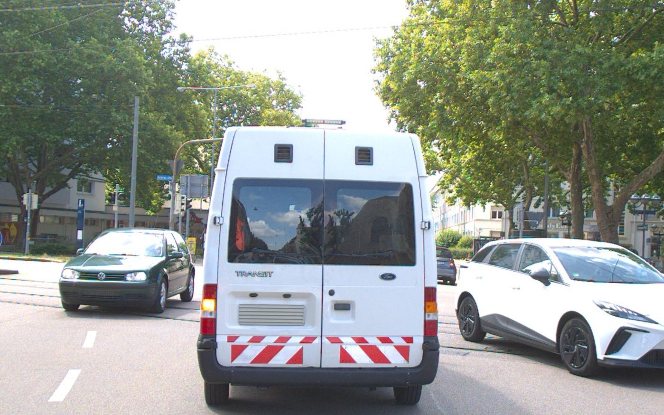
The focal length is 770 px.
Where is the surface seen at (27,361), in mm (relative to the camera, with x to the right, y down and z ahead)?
(-3449, 1662, 8750)

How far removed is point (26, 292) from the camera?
17127mm

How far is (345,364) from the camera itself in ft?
19.1

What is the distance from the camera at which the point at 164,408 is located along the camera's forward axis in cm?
644

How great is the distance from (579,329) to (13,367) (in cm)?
630

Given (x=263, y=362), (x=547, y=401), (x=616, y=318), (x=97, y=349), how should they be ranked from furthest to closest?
(x=97, y=349) > (x=616, y=318) > (x=547, y=401) > (x=263, y=362)

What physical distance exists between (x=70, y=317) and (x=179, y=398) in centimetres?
646

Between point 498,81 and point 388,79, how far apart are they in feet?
18.0

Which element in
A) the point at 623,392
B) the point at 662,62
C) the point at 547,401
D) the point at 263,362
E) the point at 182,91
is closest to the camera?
the point at 263,362

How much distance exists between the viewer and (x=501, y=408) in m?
6.78

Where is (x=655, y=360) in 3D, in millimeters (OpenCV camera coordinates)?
(3600, 1621, 8369)

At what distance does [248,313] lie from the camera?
19.0ft

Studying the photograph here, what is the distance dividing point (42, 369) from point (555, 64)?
2432 centimetres

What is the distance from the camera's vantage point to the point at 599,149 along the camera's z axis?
40.3 m

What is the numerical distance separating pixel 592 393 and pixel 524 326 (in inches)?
86.6

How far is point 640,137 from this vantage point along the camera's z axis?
139 feet

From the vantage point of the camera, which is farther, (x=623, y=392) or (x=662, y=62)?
(x=662, y=62)

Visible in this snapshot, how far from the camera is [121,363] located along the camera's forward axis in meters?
8.60

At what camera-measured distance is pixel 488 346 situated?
35.0ft

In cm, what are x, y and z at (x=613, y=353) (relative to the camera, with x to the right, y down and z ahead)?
(312, 154, 834)

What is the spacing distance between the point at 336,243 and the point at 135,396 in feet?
8.74

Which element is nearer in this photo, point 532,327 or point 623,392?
point 623,392

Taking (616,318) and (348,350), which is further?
(616,318)
